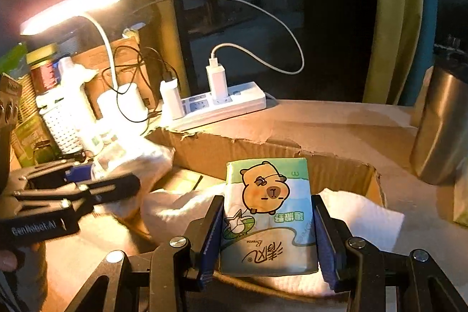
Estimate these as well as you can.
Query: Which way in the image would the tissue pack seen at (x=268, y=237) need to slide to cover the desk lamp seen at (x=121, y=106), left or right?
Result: left
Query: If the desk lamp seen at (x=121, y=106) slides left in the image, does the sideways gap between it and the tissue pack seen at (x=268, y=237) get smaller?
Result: no
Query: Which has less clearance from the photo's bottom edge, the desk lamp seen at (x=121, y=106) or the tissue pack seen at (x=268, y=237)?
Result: the tissue pack
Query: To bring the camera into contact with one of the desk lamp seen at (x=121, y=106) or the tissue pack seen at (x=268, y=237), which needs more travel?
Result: the desk lamp
